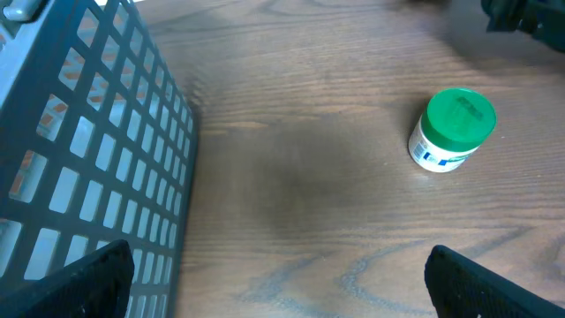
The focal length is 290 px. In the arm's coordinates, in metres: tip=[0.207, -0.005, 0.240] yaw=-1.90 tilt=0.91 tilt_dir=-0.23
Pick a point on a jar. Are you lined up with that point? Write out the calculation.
Jar: pixel (455, 124)
Spot straight below the gripper: (313, 286)
Gap right in the image ≈ 0.153 m
Gap up in the image ≈ 0.145 m
Image right, in the arm's axes = (cos(yaw), sin(yaw)) = (cos(-1.90), sin(-1.90)) = (-0.323, -0.946)
Image up, in the arm's axes = (-sin(yaw), cos(yaw)) = (0.946, -0.323)
Move = gap right · image right + gap up · image up = 0.153 · (-0.323, -0.946) + 0.145 · (0.946, -0.323) = (0.088, -0.192) m
Target = tip + move = (0.207, -0.005) + (0.088, -0.192) = (0.295, -0.197) m
Length of the move = √(0.088² + (-0.192)²) = 0.211 m
Lined up (within 0.02 m)? 0.211 ≥ 0.02, so no
